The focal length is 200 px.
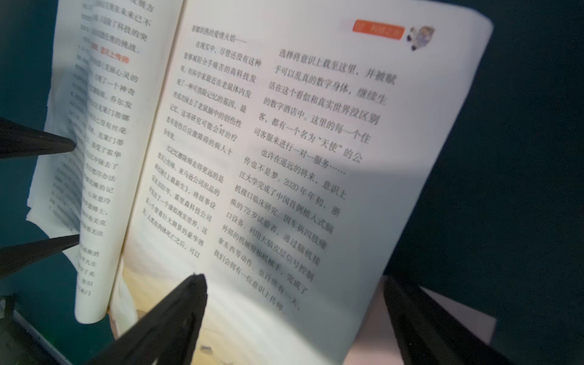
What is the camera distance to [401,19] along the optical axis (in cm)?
9.1

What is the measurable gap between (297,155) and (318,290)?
68mm

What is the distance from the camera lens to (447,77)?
3.48 inches

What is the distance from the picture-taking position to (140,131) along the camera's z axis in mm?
144

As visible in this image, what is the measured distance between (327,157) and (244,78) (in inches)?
2.52

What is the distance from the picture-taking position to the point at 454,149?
8.9cm

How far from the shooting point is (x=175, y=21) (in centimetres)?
13.3

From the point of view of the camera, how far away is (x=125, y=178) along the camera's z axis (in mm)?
149

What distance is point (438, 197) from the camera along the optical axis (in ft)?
0.301

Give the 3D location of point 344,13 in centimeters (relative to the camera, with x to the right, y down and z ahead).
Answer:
(2.6, -7.3, 10.0)

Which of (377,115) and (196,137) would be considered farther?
(196,137)

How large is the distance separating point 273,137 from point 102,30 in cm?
12.9

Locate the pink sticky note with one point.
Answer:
[458,316]

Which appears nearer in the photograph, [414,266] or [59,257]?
[414,266]

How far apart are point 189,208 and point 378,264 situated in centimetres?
11.8

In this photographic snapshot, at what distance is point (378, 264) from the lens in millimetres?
100

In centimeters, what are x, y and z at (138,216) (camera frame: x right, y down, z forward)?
(-11.7, 3.0, 15.7)
